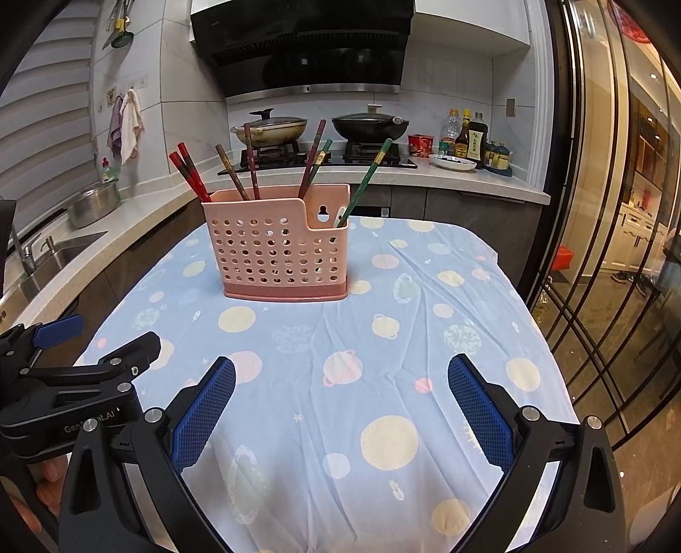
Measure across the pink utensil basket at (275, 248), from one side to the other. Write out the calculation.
True size ≈ 15.9 cm
Edge pixels: (275, 186), (278, 301)
Size in pixels = √((278 − 275)² + (301 − 186)²) = 115 px
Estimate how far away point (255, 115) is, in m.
1.15
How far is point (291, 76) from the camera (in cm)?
95.6
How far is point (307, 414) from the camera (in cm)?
22.7
